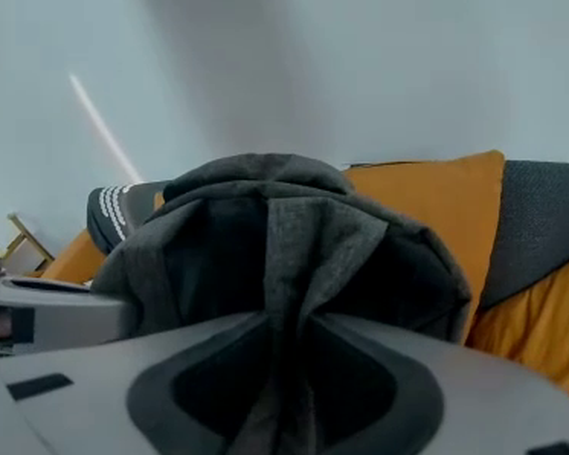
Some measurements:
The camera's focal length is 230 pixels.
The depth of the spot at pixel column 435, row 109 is 23 centimeters.
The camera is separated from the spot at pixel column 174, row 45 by 28 centimeters.
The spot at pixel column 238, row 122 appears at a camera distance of 36 centimeters.
